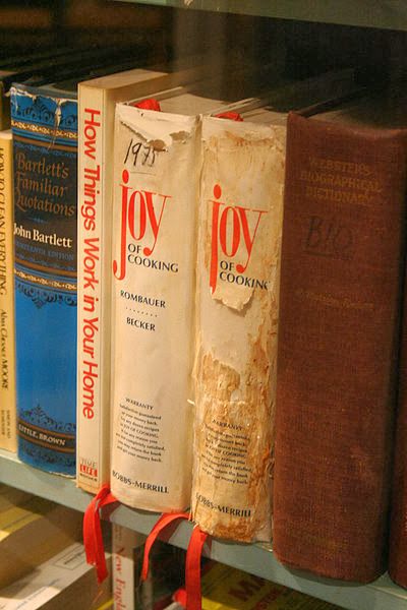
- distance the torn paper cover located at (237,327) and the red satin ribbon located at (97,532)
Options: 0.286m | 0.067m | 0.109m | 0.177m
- 0.177m
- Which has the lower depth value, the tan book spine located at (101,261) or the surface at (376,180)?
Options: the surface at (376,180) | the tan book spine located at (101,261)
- the surface at (376,180)
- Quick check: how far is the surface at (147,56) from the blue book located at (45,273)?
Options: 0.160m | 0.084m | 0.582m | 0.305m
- 0.160m
